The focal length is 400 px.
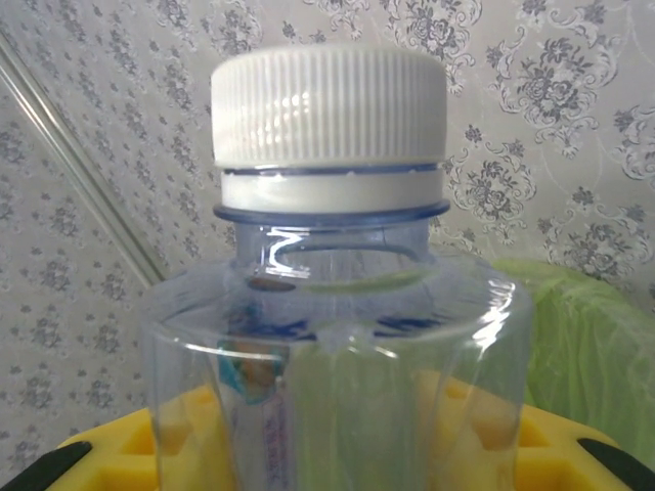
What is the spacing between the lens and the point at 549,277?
0.316m

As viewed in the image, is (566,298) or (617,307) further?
(566,298)

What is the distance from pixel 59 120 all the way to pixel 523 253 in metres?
0.682

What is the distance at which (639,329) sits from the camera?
9.06 inches

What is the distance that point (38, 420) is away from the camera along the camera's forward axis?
578 mm

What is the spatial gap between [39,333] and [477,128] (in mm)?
656

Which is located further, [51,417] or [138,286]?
[138,286]

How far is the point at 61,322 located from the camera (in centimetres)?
61.3

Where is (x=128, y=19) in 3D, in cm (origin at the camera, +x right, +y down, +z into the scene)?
(-21.6, -24.4, 42.7)

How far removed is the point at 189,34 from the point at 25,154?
39.4 centimetres

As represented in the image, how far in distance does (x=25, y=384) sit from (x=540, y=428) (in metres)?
0.715

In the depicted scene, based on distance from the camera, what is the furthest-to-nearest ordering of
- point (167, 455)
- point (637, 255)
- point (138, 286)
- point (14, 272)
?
point (138, 286), point (14, 272), point (637, 255), point (167, 455)

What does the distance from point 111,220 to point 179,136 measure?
272 millimetres

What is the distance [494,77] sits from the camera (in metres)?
0.265

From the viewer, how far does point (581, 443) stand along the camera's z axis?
6.0 cm

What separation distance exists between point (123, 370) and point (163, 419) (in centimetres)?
70.2

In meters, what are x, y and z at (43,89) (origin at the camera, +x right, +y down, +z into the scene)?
(-0.438, -0.241, 0.607)

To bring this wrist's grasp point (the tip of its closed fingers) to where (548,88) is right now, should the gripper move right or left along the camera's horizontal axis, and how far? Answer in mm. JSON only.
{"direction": "right", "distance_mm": 139}

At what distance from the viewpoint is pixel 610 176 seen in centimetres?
26.0

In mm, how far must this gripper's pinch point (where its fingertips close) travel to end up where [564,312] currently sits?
235

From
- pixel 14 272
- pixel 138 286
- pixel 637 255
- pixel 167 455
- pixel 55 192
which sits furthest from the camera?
pixel 138 286

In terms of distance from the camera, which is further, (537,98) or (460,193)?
(460,193)

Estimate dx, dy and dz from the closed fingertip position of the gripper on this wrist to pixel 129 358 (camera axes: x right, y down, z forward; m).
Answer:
(-0.342, 0.157, 0.586)

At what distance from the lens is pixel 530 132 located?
27.2 cm

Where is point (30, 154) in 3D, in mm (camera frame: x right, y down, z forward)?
(-458, -140, 607)

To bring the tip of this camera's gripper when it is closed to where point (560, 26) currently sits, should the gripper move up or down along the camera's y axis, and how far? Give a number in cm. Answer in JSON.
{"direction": "up", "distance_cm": 16.5}

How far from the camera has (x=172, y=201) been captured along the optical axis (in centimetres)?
57.5
